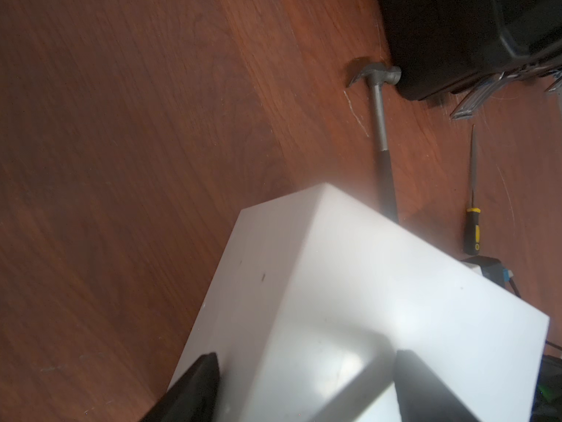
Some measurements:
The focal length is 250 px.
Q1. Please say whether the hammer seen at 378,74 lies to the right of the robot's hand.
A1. yes

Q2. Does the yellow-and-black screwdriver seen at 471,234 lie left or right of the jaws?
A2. I'm going with right.

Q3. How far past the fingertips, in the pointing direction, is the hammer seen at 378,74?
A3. 232 millimeters ahead.

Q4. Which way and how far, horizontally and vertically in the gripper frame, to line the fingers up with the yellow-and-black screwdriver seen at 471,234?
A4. Move 220 millimeters to the right and 81 millimeters down.

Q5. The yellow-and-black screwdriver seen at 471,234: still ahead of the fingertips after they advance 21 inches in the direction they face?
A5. no

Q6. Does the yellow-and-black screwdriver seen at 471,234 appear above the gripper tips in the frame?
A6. Yes.

